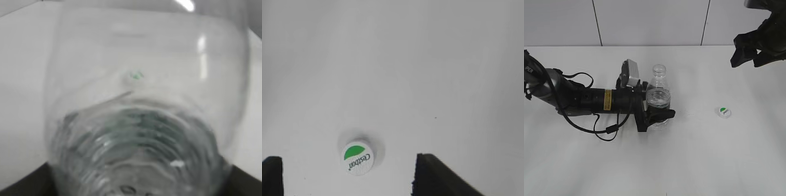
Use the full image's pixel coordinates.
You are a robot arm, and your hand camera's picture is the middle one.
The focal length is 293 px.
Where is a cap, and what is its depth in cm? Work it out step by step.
Pixel: (357, 156)
Edge pixels: (358, 141), (358, 175)
Apparent size = 175 - 141 = 34 px
Real size ~ 3.2 cm
Depth = focal length * real size / apparent size = 293 * 3.2 / 34 = 27.6 cm
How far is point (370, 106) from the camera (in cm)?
28.3
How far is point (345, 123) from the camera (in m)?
0.287
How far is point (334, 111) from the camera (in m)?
0.287
